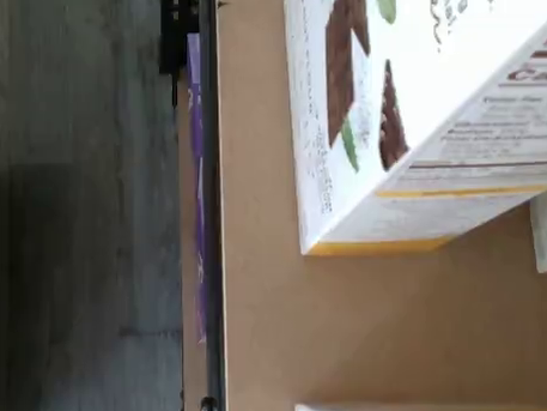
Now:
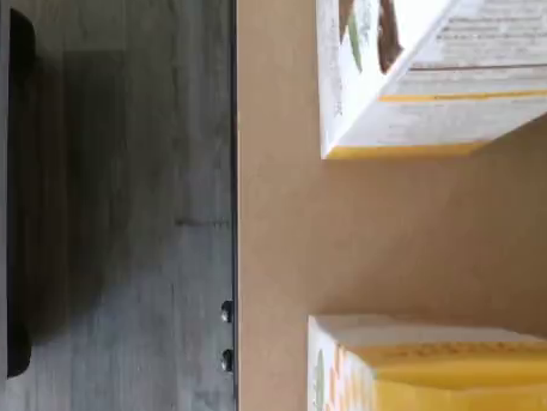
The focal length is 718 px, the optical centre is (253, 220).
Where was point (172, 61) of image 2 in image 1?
[118, 174]
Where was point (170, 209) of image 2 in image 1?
[114, 319]
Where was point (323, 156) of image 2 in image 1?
[304, 252]
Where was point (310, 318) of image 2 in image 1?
[298, 407]
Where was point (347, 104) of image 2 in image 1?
[336, 202]
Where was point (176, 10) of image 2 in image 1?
[121, 126]
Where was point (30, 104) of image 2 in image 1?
out of view
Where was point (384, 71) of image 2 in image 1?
[387, 168]
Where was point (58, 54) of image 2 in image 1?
[3, 168]
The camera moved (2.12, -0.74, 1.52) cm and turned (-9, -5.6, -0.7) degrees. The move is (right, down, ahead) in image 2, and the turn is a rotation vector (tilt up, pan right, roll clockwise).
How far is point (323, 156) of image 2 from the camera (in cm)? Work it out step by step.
In image 1: (304, 252)
Lens distortion: small
Without the rotation = (304, 252) rotated by (9, 5.6, 0.7) degrees = (376, 140)
Parallax in x = 376 - 323 = 53 px
Pixels from centre = 376 - 253 = 123 px
Depth = (focal length * move right - pixels from centre * move ahead) / parallax = (718 * 2.12 - 123 * 1.52) / 53 = (1522.16 - 186.96) / 53 = 1335.2 / 53 = 25.2 cm
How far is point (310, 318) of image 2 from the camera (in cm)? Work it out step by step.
In image 1: (298, 407)
Lens distortion: small
Without the rotation = (298, 407) rotated by (9, 5.6, 0.7) degrees = (365, 293)
Parallax in x = 365 - 310 = 55 px
Pixels from centre = 365 - 253 = 112 px
Depth = (focal length * move right - pixels from centre * move ahead) / parallax = (718 * 2.12 - 112 * 1.52) / 55 = (1522.16 - 170.24) / 55 = 1351.92 / 55 = 24.6 cm
